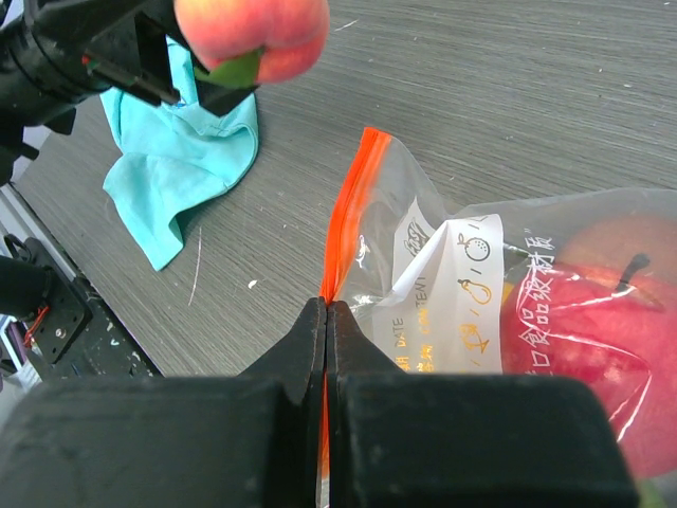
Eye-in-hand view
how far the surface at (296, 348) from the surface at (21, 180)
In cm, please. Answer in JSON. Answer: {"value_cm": 72.0}
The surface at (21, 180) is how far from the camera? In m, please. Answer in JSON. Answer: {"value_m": 0.627}
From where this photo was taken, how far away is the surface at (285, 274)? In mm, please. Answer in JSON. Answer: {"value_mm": 346}
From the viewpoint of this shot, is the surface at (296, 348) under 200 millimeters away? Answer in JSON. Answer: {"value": true}
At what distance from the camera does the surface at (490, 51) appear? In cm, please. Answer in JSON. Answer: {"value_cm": 32.5}
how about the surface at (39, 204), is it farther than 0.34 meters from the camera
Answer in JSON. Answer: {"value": true}
